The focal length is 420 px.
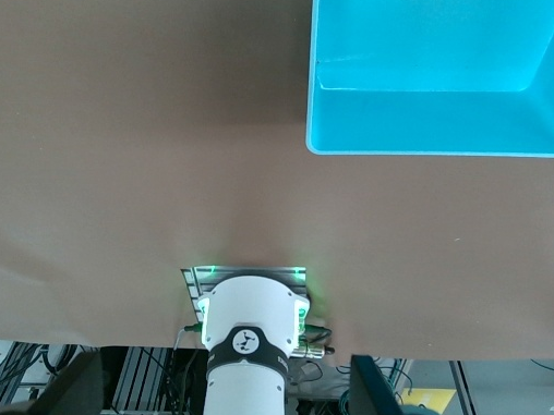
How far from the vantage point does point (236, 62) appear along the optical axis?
1.412ft

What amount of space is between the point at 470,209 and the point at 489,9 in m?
0.258

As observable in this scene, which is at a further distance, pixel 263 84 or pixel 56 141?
pixel 56 141

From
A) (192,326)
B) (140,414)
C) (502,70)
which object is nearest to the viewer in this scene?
(502,70)

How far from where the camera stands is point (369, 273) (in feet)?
2.171

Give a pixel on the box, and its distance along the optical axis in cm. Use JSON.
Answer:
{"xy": [430, 122], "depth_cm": 40.9}

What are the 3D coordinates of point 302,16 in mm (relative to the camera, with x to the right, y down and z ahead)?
(24, -180, 399)

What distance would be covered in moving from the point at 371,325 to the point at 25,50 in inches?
26.07

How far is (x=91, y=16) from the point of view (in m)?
0.401

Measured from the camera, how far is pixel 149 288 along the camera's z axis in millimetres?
705

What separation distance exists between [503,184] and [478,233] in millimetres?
89

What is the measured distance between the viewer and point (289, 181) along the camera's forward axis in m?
0.536

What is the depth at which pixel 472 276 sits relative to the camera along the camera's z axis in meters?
0.659

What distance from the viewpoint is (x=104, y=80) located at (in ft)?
1.463

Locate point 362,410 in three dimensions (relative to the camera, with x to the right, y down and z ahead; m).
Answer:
(0.026, 0.062, 0.128)

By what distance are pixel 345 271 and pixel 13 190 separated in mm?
492

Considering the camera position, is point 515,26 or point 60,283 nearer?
point 515,26

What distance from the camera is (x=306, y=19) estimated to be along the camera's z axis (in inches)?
15.74
